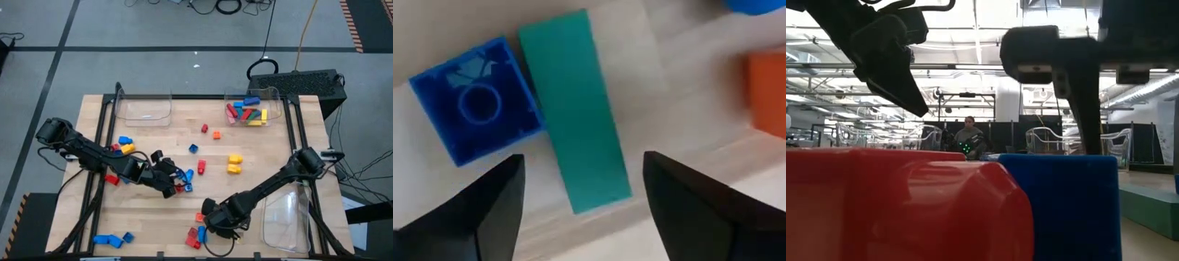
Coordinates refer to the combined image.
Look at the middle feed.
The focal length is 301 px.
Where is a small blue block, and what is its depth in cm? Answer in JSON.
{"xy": [476, 108], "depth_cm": 10.2}
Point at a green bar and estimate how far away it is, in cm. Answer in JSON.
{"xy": [572, 112], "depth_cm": 10.1}
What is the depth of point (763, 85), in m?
0.112
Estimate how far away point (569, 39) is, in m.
0.096
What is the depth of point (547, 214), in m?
0.125
